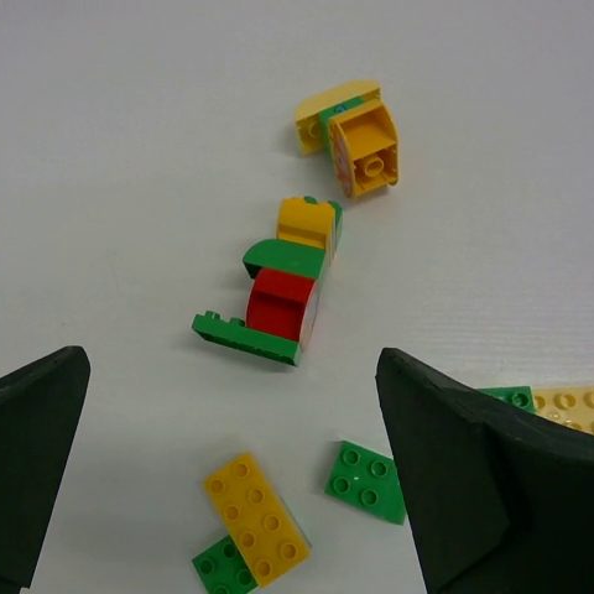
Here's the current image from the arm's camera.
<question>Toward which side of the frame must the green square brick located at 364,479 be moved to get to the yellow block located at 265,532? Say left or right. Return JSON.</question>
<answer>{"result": "left"}</answer>
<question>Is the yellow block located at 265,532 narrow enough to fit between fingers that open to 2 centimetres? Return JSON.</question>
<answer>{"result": false}</answer>
